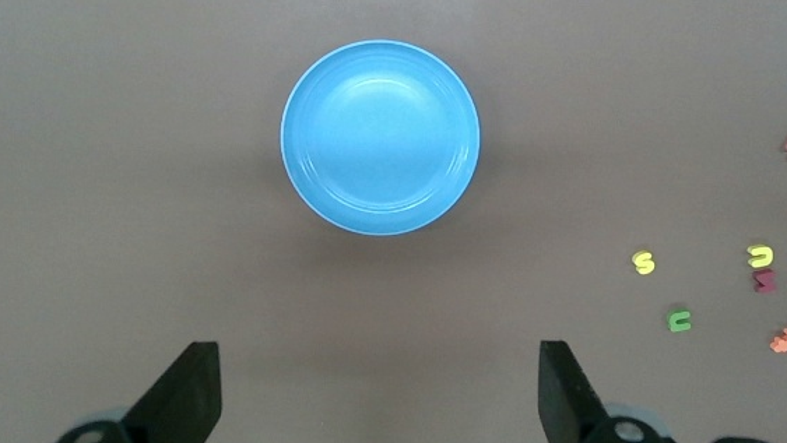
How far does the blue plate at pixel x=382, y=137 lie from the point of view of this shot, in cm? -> 56.1
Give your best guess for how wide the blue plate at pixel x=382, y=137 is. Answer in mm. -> 199
